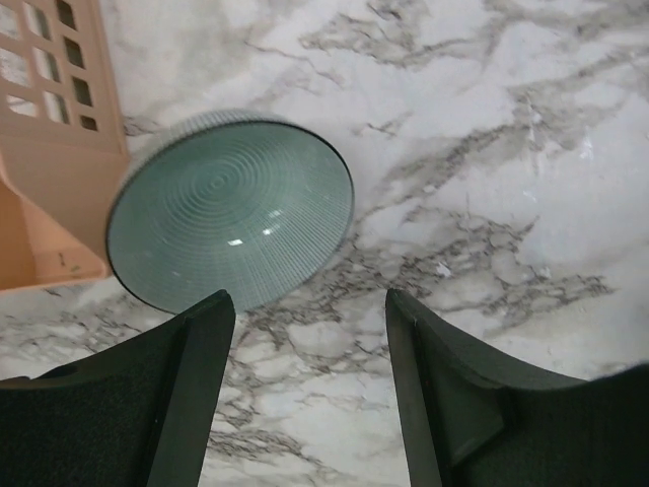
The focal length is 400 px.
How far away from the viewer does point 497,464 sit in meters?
0.060

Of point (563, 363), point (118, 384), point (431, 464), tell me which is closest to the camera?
point (118, 384)

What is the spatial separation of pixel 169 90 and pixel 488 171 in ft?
0.624

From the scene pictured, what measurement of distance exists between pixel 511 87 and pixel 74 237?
23.5cm

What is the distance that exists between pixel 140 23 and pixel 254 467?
0.285 m

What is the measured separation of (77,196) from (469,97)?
8.24 inches

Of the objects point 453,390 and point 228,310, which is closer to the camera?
point 453,390

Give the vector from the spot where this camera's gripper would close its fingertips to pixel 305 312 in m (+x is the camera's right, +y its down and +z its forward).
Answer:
(-0.006, 0.020, 0.092)

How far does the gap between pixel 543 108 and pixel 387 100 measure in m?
0.082

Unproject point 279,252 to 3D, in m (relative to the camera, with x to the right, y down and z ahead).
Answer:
(-0.028, 0.002, 0.232)

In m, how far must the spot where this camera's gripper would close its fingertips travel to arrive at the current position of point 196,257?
0.092

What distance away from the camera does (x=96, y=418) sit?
6.0cm

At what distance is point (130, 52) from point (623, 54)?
0.893 feet

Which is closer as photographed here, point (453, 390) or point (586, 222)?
point (453, 390)

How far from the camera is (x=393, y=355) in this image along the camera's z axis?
0.439 feet

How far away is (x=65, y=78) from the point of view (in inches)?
7.96

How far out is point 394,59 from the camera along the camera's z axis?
216mm

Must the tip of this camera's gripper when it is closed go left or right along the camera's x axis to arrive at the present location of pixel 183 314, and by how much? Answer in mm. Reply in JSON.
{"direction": "left", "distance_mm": 35}

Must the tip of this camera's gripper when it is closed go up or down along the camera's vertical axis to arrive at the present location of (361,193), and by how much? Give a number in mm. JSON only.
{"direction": "up", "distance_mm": 50}

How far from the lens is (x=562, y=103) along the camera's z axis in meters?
0.208

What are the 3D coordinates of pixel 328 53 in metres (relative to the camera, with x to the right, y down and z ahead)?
(0.000, -0.109, 0.221)

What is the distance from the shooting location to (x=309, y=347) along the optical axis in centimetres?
24.4

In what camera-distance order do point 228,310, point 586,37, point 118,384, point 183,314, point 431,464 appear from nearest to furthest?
point 118,384
point 431,464
point 183,314
point 228,310
point 586,37

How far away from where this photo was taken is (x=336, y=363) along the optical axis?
243 mm

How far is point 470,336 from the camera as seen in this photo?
0.097 metres

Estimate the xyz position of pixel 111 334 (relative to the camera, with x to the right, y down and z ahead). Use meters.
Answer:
(-0.144, 0.057, 0.261)

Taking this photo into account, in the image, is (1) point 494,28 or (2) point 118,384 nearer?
(2) point 118,384
